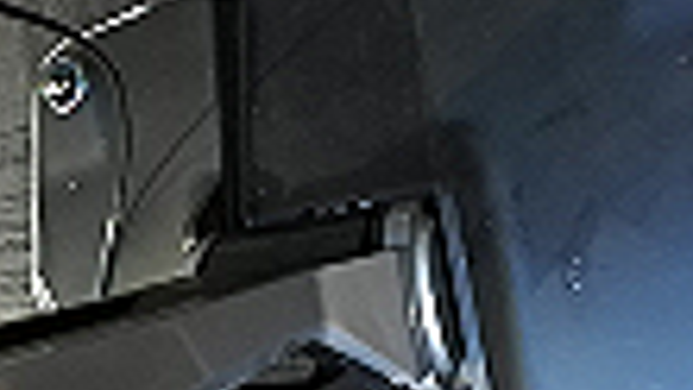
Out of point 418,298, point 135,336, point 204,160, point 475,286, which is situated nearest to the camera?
point 135,336

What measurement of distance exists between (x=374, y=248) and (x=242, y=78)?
0.852ft

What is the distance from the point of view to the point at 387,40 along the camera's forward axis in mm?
475

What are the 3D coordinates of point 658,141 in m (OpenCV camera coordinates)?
(0.203, -0.035, 0.358)

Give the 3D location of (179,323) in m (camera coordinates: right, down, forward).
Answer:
(-0.049, 0.038, 0.163)

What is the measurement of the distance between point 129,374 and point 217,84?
389 mm

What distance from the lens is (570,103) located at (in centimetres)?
38.1

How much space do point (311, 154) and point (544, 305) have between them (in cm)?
22.5

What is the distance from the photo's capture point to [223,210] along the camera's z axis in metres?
0.474

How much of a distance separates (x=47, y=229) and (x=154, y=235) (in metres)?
0.135

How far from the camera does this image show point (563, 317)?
36.7 cm

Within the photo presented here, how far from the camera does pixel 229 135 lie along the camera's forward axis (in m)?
0.493

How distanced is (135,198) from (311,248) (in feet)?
0.792

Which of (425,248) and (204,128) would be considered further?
(204,128)

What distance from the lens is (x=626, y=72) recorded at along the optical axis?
370mm

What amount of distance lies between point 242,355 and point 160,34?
42.5cm

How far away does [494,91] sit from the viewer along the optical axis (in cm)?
40.1

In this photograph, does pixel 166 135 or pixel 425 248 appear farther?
pixel 166 135

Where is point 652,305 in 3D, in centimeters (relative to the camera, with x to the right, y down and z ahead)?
(19.3, 6.9, 35.0)

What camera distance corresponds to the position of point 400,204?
1.182ft

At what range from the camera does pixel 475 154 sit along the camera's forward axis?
400 mm

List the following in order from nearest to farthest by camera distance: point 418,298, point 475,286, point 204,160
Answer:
1. point 418,298
2. point 475,286
3. point 204,160

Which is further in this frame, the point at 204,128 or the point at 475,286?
the point at 204,128
